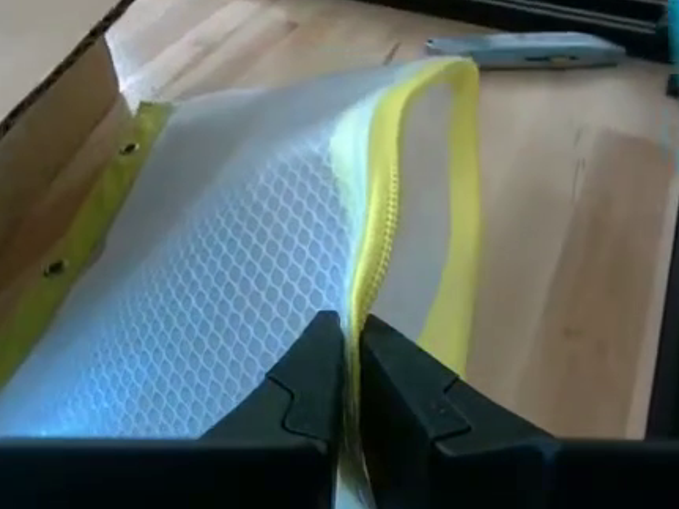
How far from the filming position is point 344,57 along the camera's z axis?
44.7cm

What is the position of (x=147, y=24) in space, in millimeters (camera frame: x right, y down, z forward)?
(-191, -229, 487)

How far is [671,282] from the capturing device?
29.2 centimetres

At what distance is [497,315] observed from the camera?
277 millimetres

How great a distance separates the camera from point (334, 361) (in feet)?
0.268

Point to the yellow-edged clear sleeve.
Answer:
[257, 260]

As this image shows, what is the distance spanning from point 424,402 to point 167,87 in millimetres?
412

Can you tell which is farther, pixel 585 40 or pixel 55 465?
pixel 585 40

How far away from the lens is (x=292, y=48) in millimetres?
457

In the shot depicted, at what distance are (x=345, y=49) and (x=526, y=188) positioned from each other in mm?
216

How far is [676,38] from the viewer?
42.4 cm

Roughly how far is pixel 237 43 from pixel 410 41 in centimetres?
15.9

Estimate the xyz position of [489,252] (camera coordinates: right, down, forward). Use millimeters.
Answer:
(86, -1, 304)

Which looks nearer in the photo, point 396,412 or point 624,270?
point 396,412

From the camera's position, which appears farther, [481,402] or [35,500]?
[481,402]

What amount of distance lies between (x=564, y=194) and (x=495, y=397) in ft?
0.510

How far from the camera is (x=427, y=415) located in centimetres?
6.5

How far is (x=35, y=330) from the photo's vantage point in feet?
0.846
